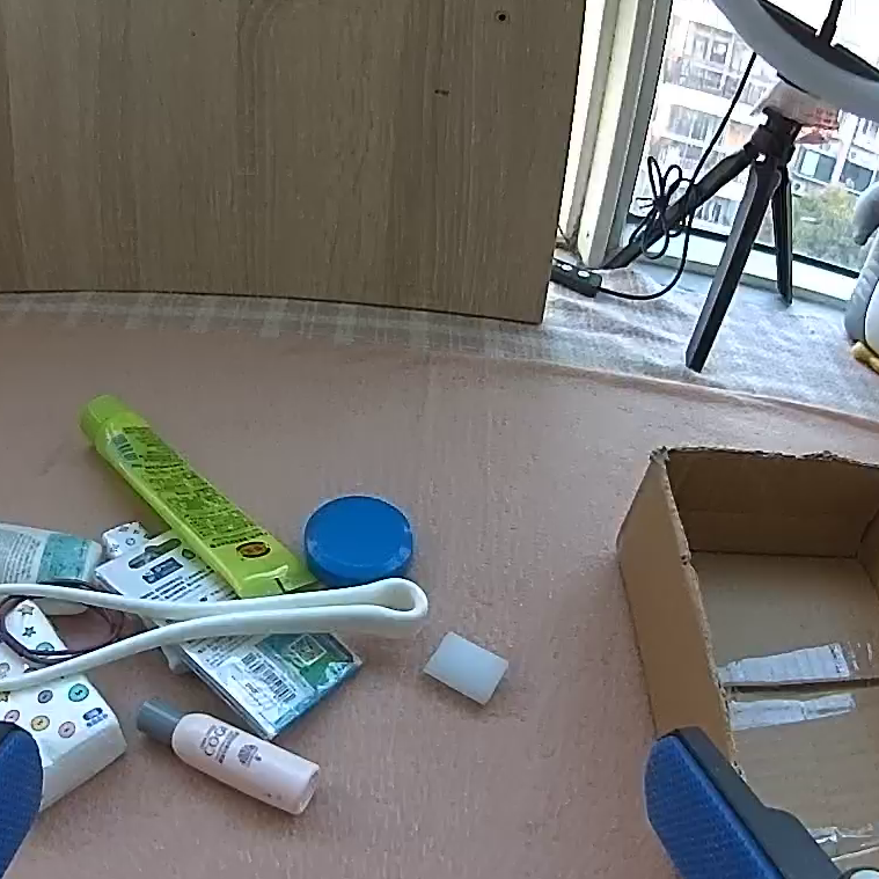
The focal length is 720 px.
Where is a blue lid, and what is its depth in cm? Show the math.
Location: (357, 536)
Edge pixels: (302, 549), (412, 529)
Size in the image = sqrt((412 - 302)**2 + (549 - 529)**2) = 112 px
Actual size ~ 5.1 cm
Distance from the camera = focal length * actual size / size in the image = 720 * 5.1 / 112 = 32.8 cm
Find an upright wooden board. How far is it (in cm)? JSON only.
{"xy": [210, 19], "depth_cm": 36.0}
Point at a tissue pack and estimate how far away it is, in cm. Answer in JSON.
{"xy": [58, 713], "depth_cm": 24.0}
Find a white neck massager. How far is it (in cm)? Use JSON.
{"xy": [220, 623], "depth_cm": 26.9}
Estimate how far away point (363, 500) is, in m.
0.334
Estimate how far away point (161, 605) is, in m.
0.275
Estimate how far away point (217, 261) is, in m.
0.464
